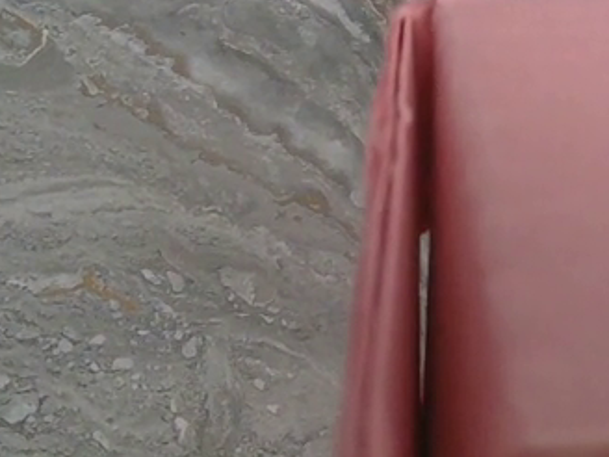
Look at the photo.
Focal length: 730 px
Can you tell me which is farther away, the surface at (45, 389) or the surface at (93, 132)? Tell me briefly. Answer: The surface at (93, 132) is further.
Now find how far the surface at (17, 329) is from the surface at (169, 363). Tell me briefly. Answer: Estimated: 3.3cm.
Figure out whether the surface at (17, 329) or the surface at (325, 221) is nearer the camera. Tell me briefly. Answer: Closer: the surface at (17, 329)
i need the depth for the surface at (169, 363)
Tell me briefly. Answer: The camera is 17.4cm from the surface at (169, 363).
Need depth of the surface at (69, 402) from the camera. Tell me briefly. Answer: I'd estimate 16.3cm.
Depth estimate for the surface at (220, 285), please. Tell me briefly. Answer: It's 18.7cm away.
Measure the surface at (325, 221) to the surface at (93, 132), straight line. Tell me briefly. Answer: approx 6.3cm
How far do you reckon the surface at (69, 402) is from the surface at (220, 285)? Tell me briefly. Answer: Approximately 4.5cm.
